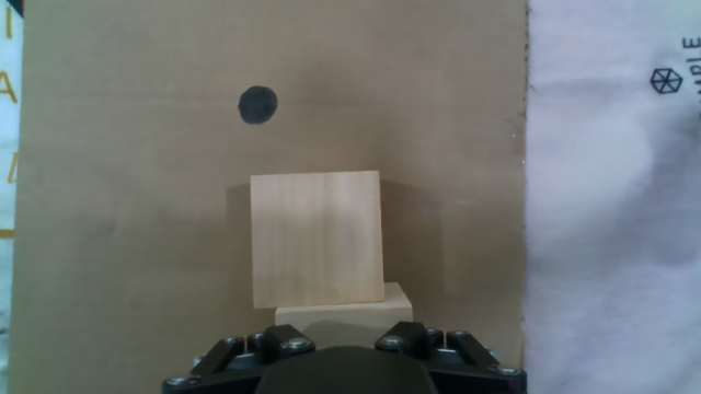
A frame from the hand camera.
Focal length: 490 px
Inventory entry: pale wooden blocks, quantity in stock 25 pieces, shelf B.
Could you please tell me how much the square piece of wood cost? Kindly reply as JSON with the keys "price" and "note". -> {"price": null, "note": "The price cannot be determined from the photo."}
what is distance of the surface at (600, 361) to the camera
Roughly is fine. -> around 29 cm
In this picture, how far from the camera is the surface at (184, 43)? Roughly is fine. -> around 28 cm
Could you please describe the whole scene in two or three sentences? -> A brown, cardboard-like surface fills most of the view, with a pale square piece of wood overlapping another wooden piece near a black gripper. A dark round spot lies above the wood. Whitish material with some printing is visible at the left and right sides.
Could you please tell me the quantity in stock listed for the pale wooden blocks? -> The listed quantity in stock is 25 pieces.
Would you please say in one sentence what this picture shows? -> A black gripper is at the bottom edge of the view, near two pale wooden pieces on a brown surface with a dark round spot.
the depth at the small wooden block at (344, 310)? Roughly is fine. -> around 18 cm
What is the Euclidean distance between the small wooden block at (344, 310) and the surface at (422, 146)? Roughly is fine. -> around 14 cm
